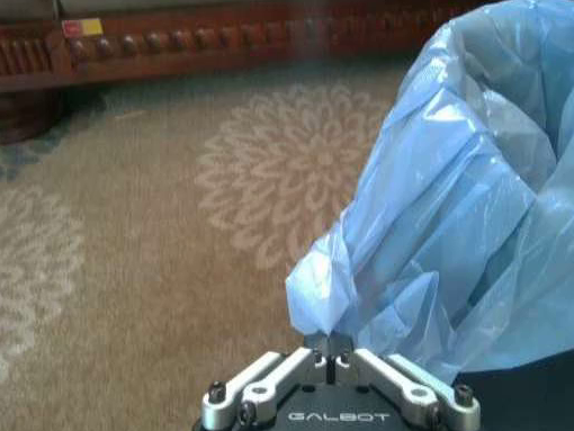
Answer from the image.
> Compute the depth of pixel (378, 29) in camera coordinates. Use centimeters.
71.4 centimeters
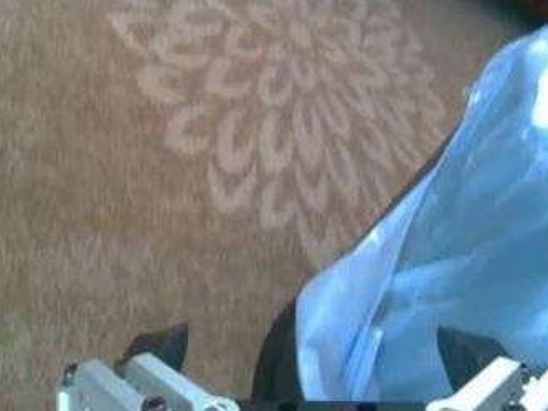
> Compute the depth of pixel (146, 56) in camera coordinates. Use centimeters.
48.5 centimeters
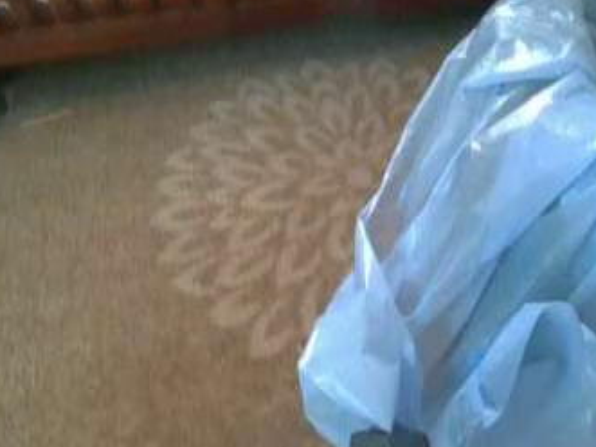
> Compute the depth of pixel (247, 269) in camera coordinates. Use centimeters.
57.6 centimeters
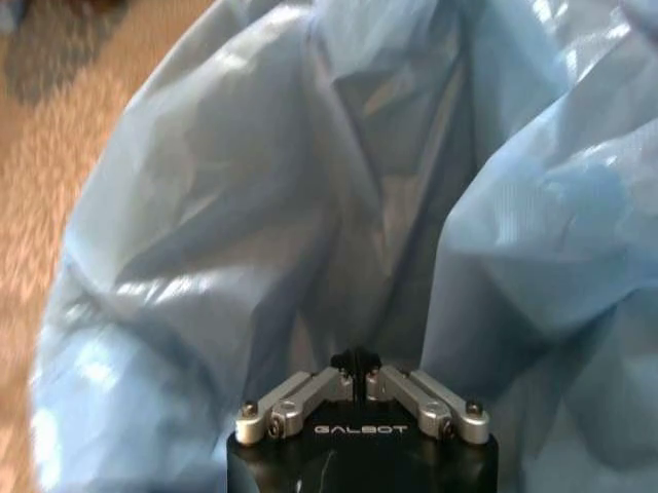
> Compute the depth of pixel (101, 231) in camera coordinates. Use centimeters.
14.1 centimeters
